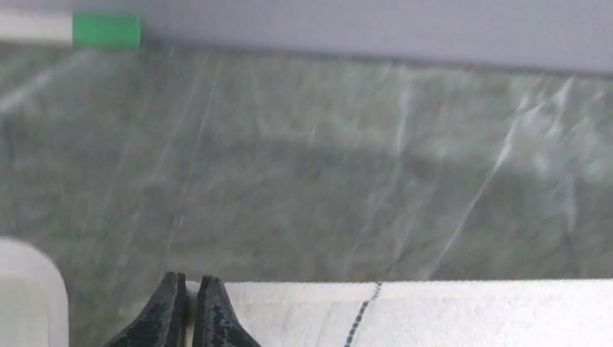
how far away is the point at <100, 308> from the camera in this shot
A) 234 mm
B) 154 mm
A
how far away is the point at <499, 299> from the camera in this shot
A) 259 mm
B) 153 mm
A
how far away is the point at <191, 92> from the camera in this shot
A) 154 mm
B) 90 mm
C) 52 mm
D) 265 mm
D
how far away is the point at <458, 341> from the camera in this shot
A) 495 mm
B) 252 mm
B
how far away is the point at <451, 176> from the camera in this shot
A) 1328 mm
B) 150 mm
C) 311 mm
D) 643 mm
C
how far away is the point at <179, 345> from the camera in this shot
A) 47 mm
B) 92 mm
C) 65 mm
B
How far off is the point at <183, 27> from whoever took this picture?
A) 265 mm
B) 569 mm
A
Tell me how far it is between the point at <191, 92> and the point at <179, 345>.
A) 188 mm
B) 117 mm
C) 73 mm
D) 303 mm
A
